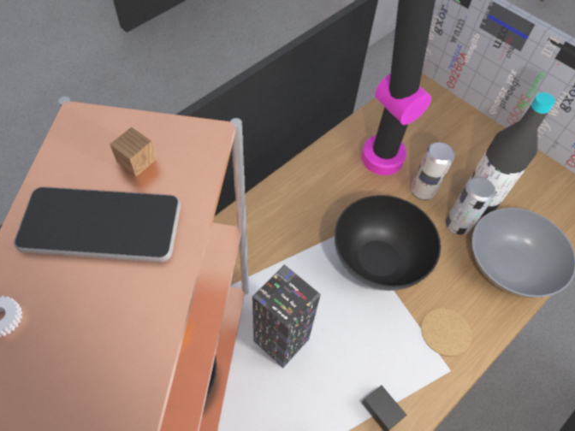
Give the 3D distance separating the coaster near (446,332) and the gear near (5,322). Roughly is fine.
Straight line: 30 inches.

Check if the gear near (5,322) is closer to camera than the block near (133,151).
yep

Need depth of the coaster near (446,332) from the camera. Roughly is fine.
That's 38 inches.

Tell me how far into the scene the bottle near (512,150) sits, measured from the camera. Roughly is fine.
I'd say 37 inches.

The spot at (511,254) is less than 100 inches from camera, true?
yep

